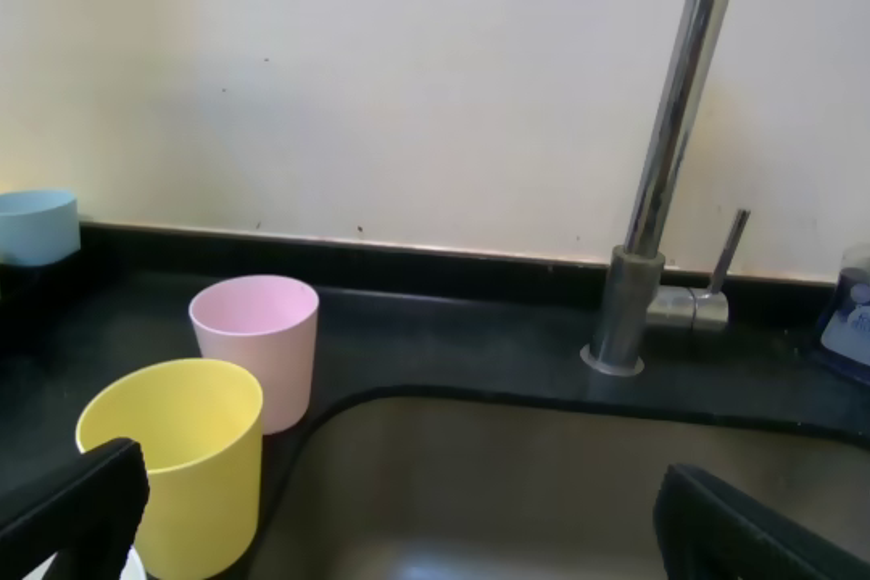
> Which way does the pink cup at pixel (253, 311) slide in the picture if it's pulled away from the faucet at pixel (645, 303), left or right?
left
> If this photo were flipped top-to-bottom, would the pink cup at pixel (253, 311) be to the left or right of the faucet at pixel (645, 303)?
left
